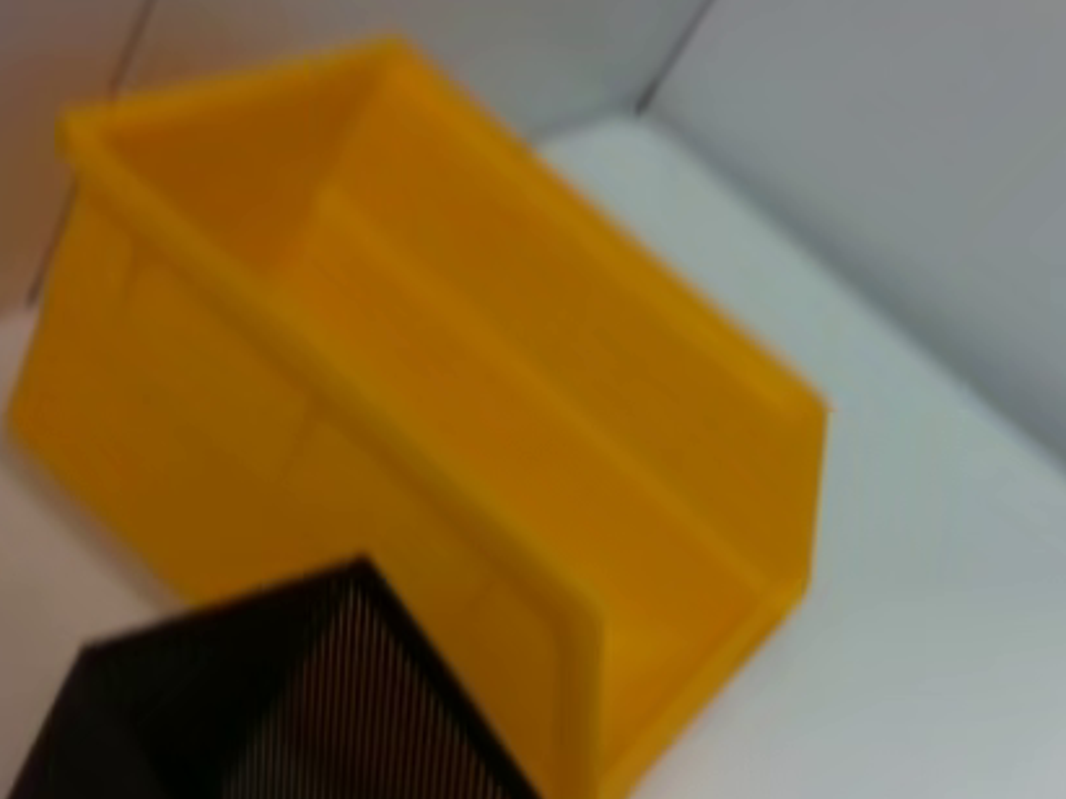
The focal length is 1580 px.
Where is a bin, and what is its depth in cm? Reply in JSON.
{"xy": [494, 429], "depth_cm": 52.0}
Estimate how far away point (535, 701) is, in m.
0.388
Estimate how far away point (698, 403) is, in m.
0.482
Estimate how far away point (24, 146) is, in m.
0.445
